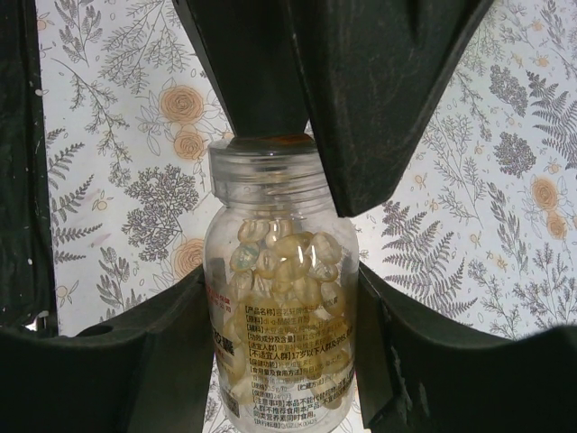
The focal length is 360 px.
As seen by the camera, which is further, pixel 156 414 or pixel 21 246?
pixel 21 246

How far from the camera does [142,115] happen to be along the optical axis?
31.6 centimetres

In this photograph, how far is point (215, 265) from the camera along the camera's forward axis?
0.103 meters

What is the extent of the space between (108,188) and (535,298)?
44.7 centimetres

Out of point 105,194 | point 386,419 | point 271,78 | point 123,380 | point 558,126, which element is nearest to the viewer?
point 123,380

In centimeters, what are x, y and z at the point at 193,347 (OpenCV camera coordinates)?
(-2.7, 3.6, 10.1)

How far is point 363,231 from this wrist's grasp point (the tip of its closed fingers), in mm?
213

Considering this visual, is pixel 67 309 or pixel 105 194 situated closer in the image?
pixel 67 309

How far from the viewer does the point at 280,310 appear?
9.7 centimetres

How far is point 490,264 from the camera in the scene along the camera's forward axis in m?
0.380

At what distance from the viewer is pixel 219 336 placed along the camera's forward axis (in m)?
0.109

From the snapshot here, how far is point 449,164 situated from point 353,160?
37.0 cm

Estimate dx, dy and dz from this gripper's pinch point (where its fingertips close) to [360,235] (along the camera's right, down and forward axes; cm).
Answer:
(7.1, -0.4, 19.8)

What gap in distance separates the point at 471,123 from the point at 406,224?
16.3cm

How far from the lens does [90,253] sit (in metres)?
0.281

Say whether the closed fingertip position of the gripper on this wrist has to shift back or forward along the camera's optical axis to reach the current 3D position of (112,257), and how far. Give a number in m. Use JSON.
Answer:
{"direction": "forward", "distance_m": 0.135}

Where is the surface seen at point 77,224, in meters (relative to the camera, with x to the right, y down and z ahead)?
(-0.170, 0.003, 0.283)

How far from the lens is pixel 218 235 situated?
0.103 metres

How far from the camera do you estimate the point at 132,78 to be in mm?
321

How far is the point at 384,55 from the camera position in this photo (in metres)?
0.063

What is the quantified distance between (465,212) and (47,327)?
15.96 inches

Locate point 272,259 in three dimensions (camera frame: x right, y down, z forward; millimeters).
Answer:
(-4, 11, 96)

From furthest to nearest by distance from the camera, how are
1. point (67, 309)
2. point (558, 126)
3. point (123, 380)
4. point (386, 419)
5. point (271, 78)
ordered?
point (558, 126) → point (67, 309) → point (271, 78) → point (386, 419) → point (123, 380)

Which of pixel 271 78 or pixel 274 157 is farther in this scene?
pixel 271 78

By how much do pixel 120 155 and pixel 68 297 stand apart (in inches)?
4.80

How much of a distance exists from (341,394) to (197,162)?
25.4 centimetres

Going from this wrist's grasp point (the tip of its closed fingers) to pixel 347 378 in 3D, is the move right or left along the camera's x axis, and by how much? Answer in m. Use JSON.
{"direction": "right", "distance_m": 0.020}
